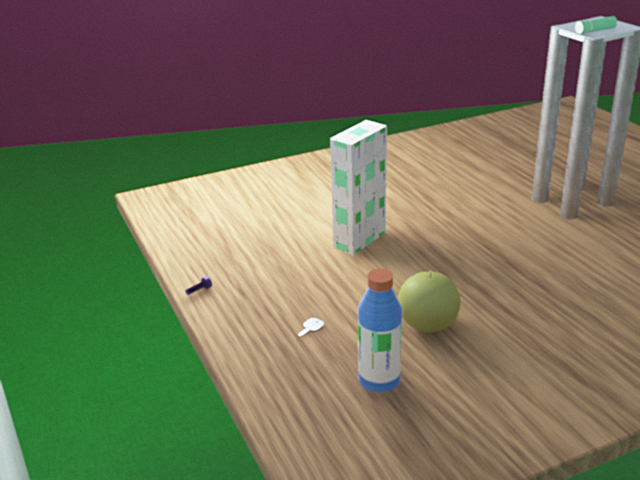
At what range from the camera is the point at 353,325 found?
1109 millimetres

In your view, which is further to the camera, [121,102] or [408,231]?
[121,102]

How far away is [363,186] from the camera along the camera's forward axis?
1.24 metres

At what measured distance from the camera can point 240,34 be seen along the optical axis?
3.57 m

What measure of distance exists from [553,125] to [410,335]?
0.49 metres

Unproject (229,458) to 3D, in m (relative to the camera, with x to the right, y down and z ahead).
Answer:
(-0.219, 0.528, 1.929)

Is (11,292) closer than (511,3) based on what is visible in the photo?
Yes

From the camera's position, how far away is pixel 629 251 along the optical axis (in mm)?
1257

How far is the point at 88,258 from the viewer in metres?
2.77

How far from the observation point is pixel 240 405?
974mm

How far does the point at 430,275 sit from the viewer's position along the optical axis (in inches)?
41.84

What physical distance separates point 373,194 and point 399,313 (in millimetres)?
359

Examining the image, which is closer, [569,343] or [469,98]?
[569,343]

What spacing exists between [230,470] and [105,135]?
2223mm

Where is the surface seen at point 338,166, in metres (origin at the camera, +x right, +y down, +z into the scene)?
(0.028, -0.112, 1.212)

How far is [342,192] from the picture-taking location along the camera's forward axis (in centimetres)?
122.9

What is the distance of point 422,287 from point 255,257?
328mm
